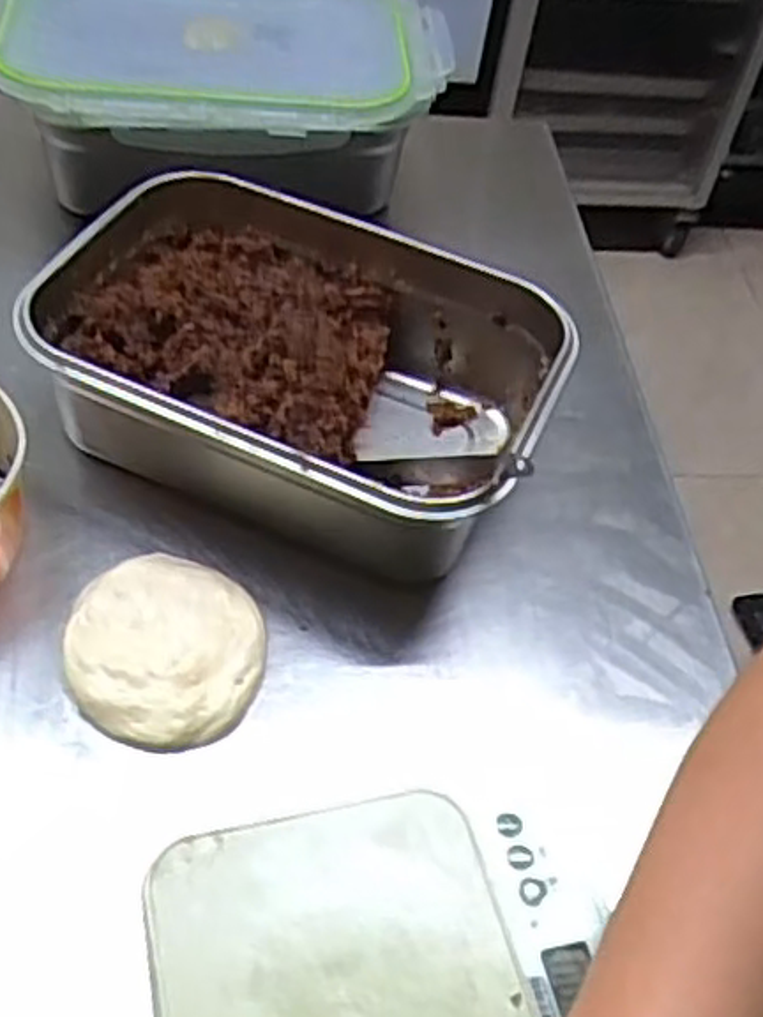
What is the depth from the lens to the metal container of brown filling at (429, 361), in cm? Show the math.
Edges: (39, 272), (533, 471)
Physical span across the view ~ 30.3 cm
Span in pixels = sqrt((533 - 39)**2 + (471 - 272)**2) = 533 px
Focal length ~ 1080 px
Depth = focal length * physical span / span in pixels = 1080 * 30.3 / 533 = 61.4 cm
